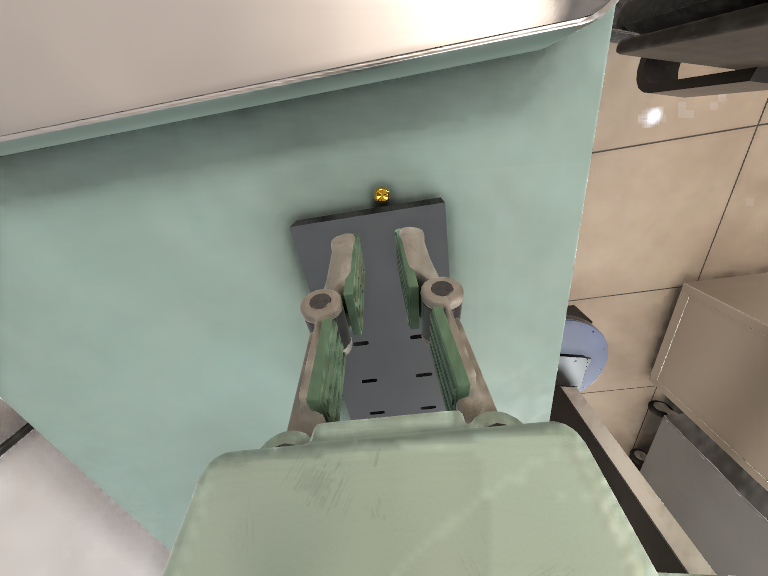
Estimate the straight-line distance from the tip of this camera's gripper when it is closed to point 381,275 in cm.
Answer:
8.7

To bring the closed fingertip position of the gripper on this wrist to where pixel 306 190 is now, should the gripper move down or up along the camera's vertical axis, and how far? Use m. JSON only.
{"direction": "up", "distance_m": 0.062}

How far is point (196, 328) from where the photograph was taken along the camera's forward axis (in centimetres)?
27.1

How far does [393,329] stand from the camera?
247 millimetres

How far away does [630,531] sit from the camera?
1.64 inches

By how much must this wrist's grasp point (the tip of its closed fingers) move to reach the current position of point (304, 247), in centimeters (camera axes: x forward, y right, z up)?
(7.7, -5.7, 2.1)

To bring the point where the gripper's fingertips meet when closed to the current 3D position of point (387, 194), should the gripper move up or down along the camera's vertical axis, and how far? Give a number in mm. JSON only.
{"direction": "up", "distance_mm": 57}

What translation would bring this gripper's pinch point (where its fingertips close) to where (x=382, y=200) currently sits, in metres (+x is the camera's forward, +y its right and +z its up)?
(0.071, 0.001, 0.053)

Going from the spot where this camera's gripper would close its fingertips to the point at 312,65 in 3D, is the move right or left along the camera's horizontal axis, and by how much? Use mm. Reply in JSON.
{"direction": "left", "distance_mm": 41}

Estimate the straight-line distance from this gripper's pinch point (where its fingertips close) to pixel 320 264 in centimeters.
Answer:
9.6

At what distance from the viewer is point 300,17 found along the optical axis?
0.163m

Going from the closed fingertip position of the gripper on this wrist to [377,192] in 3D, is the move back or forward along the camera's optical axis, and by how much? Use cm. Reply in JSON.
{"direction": "forward", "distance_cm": 6.7}

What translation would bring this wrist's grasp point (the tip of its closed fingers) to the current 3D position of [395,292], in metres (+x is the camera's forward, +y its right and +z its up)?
(0.094, 0.011, -0.012)

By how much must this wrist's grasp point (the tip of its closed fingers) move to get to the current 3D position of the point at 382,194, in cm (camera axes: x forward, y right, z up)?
(6.9, 0.1, 5.7)

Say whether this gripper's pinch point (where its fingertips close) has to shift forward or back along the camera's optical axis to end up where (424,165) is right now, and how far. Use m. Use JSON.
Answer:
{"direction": "forward", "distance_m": 0.067}

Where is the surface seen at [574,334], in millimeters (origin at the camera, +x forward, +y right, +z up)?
(1069, 701, -171)

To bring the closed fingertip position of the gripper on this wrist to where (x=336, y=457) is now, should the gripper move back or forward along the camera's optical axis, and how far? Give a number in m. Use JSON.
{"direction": "back", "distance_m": 0.084}
